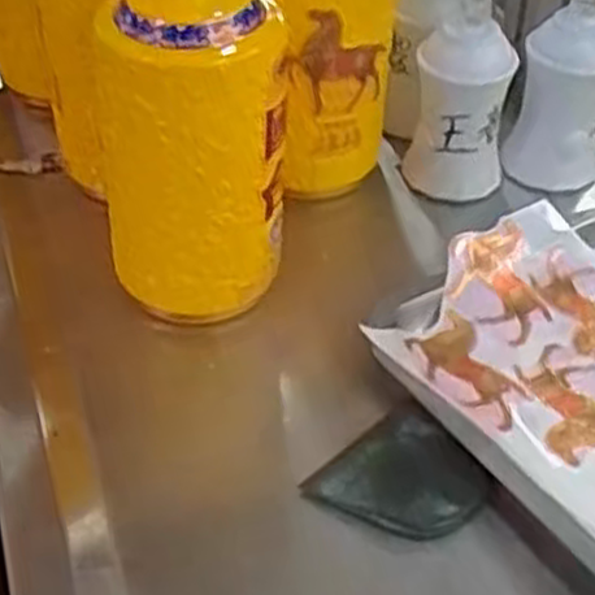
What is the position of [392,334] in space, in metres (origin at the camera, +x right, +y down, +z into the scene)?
(0.047, 0.018, 0.476)

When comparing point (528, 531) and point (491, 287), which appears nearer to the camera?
point (528, 531)

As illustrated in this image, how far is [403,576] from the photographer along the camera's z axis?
39.1 cm

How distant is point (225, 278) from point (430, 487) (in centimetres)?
14.5

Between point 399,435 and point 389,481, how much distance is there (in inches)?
1.02

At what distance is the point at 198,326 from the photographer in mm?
492

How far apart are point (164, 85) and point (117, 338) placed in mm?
172

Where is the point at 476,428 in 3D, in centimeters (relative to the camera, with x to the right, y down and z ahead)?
(8.1, 5.9, 44.5)

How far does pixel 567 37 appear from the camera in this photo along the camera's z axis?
0.547 metres

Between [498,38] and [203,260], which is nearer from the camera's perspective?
[203,260]

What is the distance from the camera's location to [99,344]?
536 millimetres

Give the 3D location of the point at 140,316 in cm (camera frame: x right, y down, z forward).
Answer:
(-8.3, 1.0, 50.5)

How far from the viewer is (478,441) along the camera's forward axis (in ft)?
1.446

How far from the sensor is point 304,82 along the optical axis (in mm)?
516

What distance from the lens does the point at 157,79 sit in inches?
15.72

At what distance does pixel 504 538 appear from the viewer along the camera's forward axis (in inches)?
16.16

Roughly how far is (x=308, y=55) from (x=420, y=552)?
259 millimetres

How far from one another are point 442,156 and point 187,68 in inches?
8.75

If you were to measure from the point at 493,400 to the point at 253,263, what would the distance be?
0.134m

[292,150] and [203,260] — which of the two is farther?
[292,150]

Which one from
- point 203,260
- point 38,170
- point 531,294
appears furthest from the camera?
point 38,170

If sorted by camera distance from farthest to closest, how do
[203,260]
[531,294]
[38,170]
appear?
[38,170] → [531,294] → [203,260]

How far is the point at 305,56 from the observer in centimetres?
50.4
